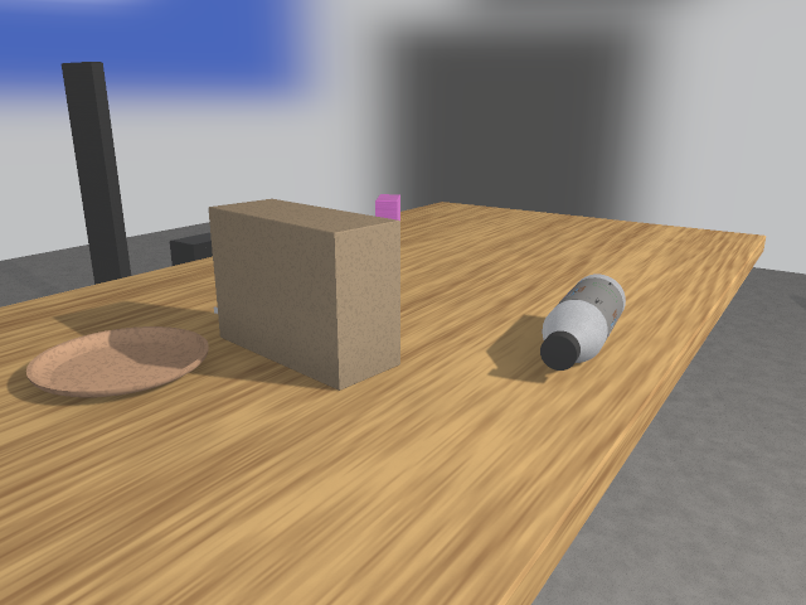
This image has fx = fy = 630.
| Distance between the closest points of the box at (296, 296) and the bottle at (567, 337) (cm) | 11.9 cm |
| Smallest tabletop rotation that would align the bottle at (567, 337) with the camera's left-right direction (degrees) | 63° |
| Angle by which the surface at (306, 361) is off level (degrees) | 90° |
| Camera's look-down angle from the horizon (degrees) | 18° |
